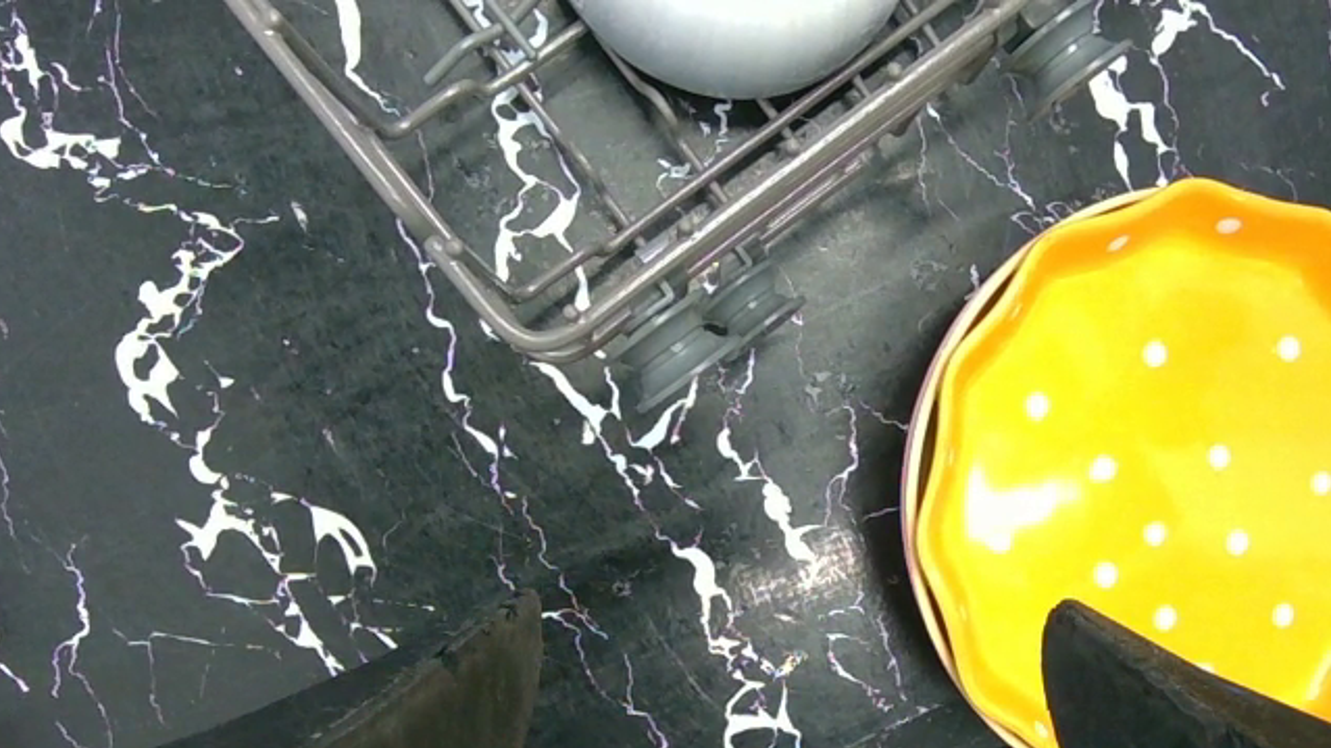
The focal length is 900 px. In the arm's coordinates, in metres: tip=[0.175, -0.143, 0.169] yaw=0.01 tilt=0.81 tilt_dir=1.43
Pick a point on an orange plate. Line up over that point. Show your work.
Orange plate: at (1202, 474)
Where the gripper would land: (721, 523)
Gap right in the picture ≈ 0.156 m
Gap up in the picture ≈ 0.016 m
Picture right, in the arm's axes = (cos(yaw), sin(yaw)) = (cos(0.01), sin(0.01)) = (1.000, 0.010)
Picture up, in the arm's axes = (-sin(yaw), cos(yaw)) = (-0.010, 1.000)
Move = gap right × picture right + gap up × picture up = 0.156 × (1.000, 0.010) + 0.016 × (-0.010, 1.000) = (0.156, 0.018) m
New position = tip + move = (0.175, -0.143) + (0.156, 0.018) = (0.331, -0.125) m
Length of the move = √(0.156² + 0.018²) = 0.157 m
Lined up to begin with (within 0.02 m)? 0.157 ≥ 0.02, so no
